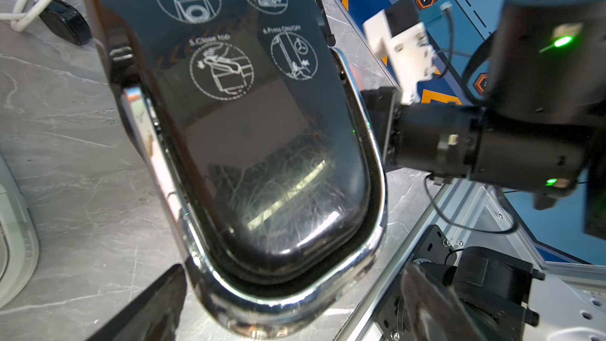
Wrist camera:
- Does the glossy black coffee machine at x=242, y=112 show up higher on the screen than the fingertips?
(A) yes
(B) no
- A
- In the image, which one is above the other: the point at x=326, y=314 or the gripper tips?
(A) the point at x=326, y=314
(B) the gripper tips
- B
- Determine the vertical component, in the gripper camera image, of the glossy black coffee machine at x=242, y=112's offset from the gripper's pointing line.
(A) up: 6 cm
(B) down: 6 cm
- A
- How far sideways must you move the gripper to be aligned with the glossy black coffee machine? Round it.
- left: 2 cm
